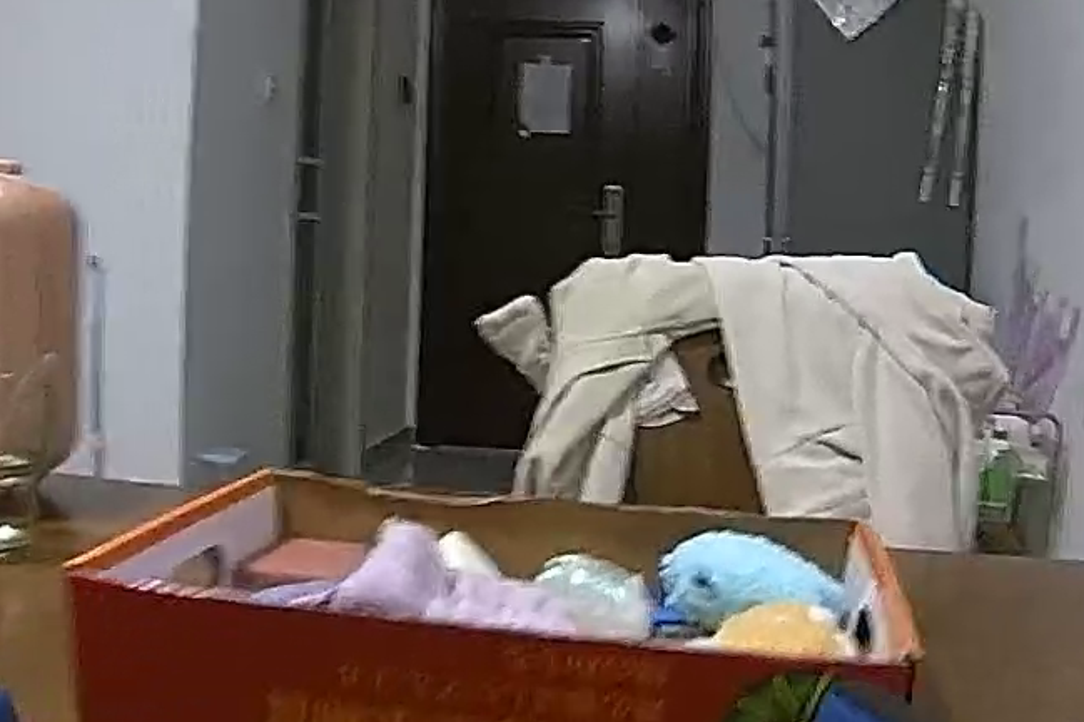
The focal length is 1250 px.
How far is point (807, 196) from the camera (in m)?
3.122
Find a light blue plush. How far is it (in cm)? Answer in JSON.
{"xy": [729, 570], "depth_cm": 55.4}
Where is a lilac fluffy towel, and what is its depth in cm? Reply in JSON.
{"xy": [403, 579], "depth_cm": 47.2}
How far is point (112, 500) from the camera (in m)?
0.912
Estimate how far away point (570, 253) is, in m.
4.979
